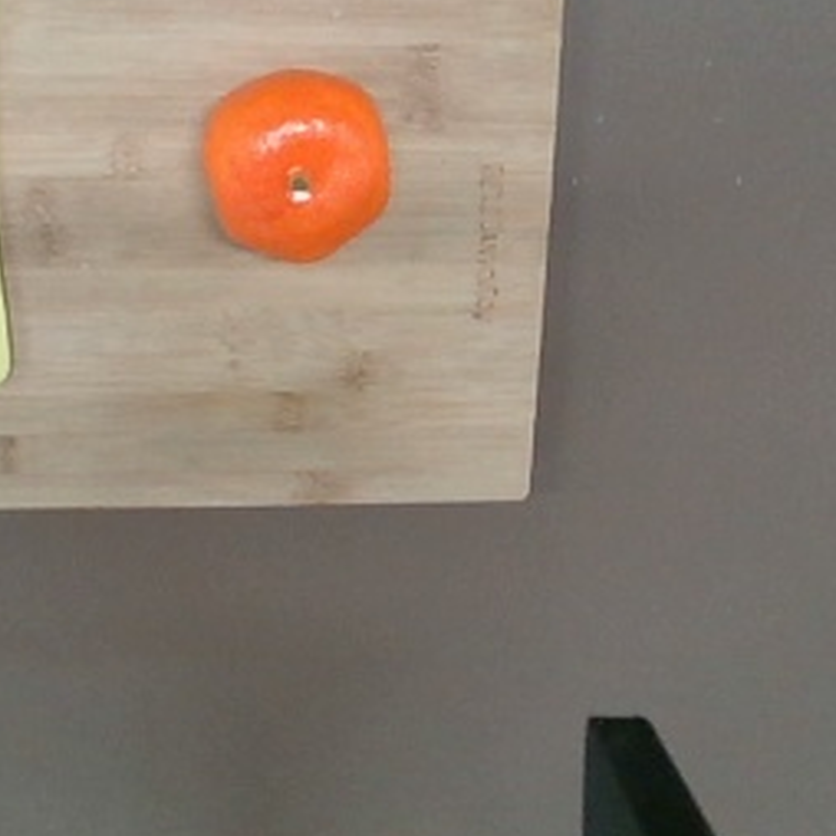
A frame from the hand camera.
### Looking at the orange at (x=294, y=143), how wide is it?
A) 7 centimetres B) 3 centimetres
A)

### I'd like to know which is nearer the camera: the wooden board at (x=192, y=373) or the orange at (x=294, y=143).
A) the wooden board B) the orange
B)

